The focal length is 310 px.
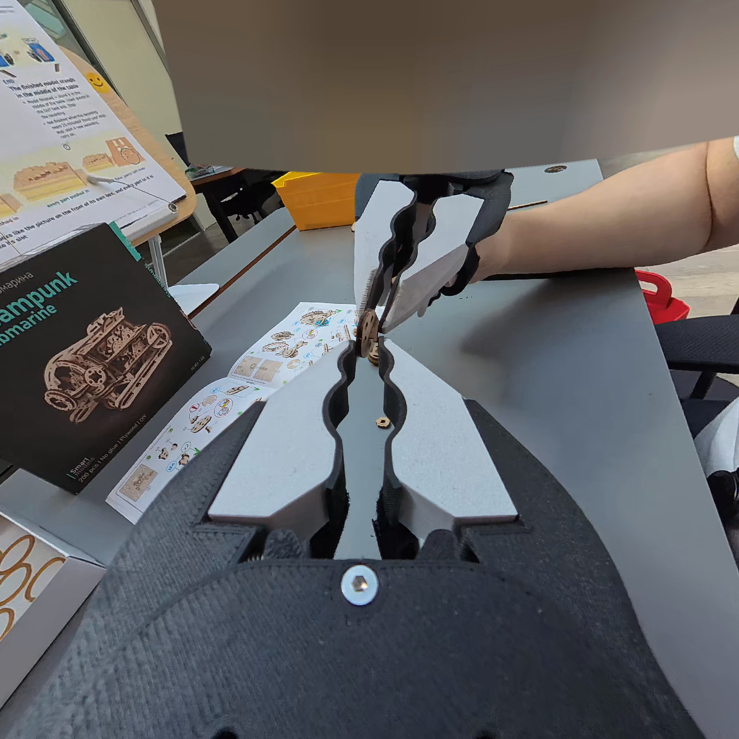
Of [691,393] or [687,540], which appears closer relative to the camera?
[687,540]

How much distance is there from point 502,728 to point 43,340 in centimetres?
36.4

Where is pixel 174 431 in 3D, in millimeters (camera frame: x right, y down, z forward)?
(-188, 60, 299)

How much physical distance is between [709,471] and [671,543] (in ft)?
0.316

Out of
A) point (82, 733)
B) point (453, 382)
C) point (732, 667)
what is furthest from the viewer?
point (453, 382)

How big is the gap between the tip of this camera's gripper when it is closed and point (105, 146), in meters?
0.535

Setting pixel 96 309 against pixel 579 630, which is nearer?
pixel 579 630

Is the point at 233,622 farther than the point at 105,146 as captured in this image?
No

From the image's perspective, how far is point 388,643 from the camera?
0.145 feet

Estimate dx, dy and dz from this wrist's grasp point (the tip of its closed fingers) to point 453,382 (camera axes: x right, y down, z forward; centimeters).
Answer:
(7.3, 2.6, 11.5)

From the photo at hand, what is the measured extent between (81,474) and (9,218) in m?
0.300

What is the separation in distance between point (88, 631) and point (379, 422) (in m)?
0.211

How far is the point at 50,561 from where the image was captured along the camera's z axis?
0.240 meters

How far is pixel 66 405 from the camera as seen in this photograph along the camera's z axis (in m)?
0.272

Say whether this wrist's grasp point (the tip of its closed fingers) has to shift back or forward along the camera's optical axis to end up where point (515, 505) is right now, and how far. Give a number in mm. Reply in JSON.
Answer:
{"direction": "back", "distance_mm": 87}

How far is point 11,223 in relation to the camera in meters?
0.343

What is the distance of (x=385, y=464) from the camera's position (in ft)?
0.250

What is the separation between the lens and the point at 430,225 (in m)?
0.175

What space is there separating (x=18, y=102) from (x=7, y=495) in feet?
1.453

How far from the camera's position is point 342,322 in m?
0.378

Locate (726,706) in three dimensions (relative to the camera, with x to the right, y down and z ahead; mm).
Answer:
(136, 129, 119)

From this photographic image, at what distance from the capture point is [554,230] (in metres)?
0.289

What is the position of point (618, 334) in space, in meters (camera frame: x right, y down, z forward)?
(0.209, -0.029, 0.259)

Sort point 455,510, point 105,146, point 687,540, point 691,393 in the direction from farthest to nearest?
1. point 691,393
2. point 105,146
3. point 687,540
4. point 455,510

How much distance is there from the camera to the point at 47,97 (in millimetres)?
382

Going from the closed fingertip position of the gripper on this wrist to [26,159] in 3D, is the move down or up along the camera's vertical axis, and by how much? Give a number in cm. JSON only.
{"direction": "up", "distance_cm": 23.0}

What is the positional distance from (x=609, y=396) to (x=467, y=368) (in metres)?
0.102
